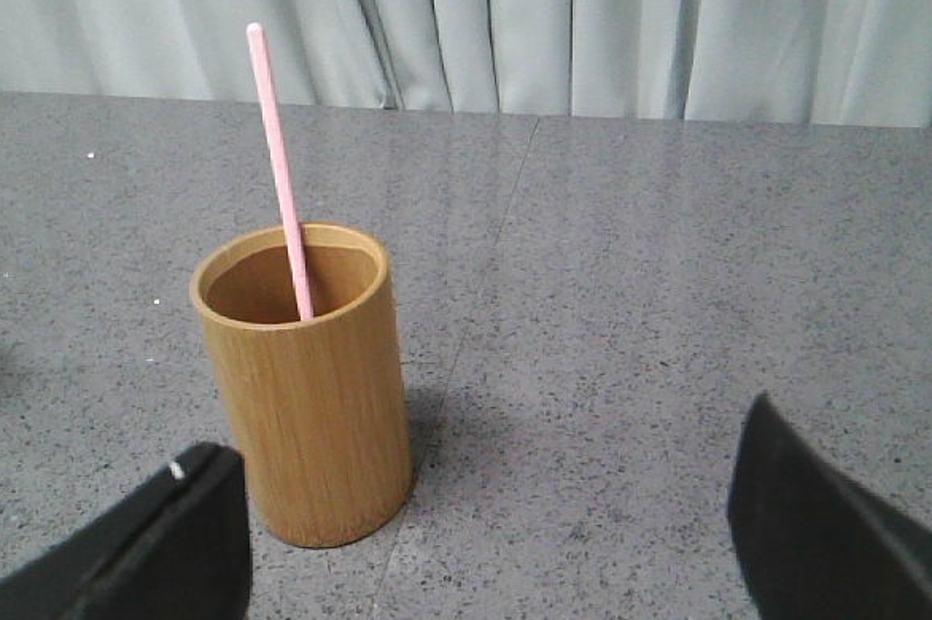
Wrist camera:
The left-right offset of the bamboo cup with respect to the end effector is 6.8 cm left.
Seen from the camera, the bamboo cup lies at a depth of 31.4 cm.
